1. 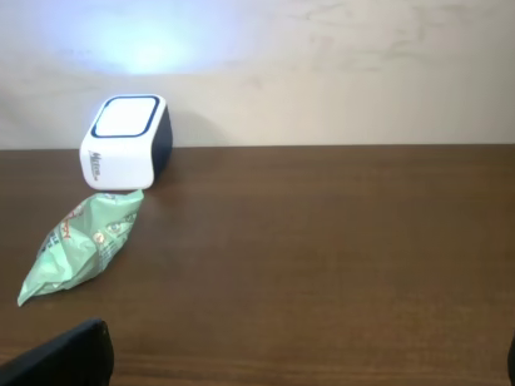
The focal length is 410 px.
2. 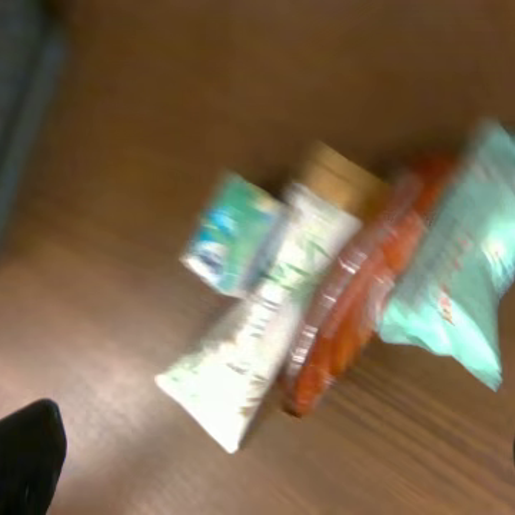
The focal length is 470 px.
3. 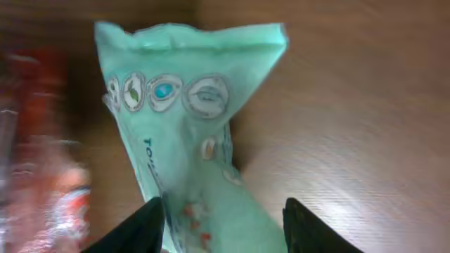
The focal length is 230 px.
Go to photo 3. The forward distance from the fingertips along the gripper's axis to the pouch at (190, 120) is 13 millimeters.
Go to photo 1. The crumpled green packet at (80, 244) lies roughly 324 millimeters from the fingertips.
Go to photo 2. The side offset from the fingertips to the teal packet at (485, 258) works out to 89 millimeters right.
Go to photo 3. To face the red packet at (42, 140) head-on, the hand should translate 83 millimeters left and 22 millimeters up.
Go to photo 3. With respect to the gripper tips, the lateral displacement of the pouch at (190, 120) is 13 millimeters left.
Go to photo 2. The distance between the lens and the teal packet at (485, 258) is 210 millimeters.
